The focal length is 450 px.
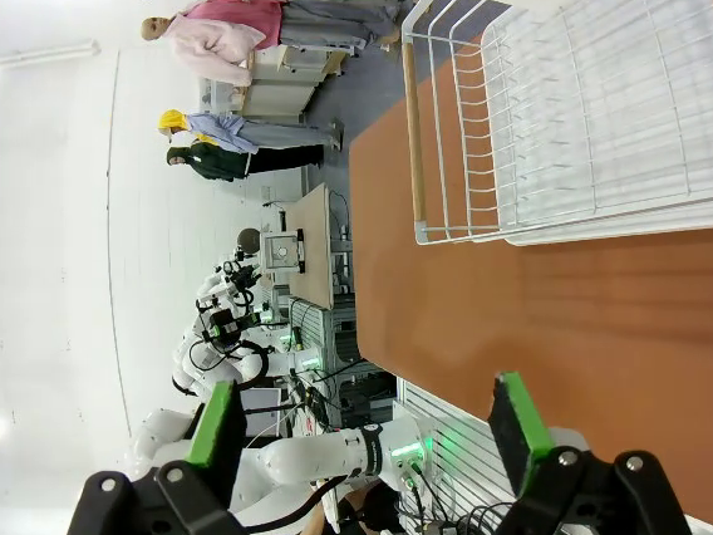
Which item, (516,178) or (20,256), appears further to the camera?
(20,256)

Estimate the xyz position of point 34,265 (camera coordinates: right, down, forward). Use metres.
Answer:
(-3.741, -0.042, 4.350)

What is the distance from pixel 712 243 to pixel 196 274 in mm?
5374

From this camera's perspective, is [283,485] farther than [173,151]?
No

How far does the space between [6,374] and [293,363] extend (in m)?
4.305

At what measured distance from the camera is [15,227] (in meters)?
4.252

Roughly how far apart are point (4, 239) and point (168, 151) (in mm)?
2295

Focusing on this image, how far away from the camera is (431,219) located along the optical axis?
82.9 centimetres

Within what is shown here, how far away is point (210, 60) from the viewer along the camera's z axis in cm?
256.8

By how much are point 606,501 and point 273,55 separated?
16.645 feet

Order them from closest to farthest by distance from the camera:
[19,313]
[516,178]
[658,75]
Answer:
[658,75] → [516,178] → [19,313]

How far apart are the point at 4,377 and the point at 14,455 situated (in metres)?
0.957

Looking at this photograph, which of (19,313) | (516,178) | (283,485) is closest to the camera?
(516,178)

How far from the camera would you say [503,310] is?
23.93 inches

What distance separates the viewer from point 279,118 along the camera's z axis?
19.401 ft

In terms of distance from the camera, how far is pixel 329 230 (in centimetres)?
211.7

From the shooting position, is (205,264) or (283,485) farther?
(205,264)

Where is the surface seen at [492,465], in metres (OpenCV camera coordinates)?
(0.263, 0.385, 0.800)

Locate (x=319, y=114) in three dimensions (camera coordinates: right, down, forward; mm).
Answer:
(-475, -1921, 5509)

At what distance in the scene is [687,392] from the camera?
31.6cm

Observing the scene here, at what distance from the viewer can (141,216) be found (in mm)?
4943

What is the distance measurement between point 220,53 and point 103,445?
4.452 metres

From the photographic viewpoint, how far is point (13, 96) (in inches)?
164.64
